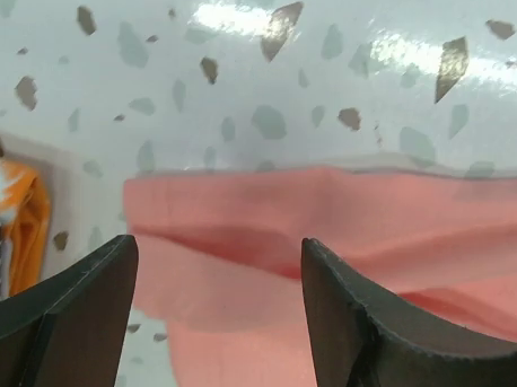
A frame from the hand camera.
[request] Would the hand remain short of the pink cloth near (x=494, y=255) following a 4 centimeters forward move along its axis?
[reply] No.
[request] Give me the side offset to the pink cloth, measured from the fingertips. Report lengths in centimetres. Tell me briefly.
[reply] From here, 12.1 centimeters right.
